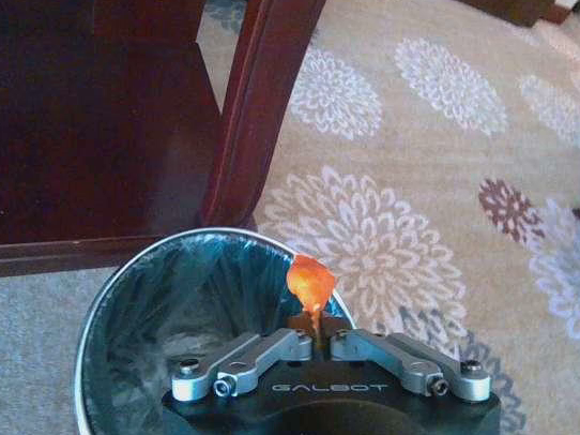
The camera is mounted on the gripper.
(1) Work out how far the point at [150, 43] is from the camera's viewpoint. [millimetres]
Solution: It's 767 millimetres away.
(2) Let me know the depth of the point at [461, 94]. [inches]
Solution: Looks like 51.2 inches.
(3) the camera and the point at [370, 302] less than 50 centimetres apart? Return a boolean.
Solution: False
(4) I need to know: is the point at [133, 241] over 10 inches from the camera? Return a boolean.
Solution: True
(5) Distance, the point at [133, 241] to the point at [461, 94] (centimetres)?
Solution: approx 112.8 centimetres
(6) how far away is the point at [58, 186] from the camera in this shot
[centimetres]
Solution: 55.5 centimetres, roughly.
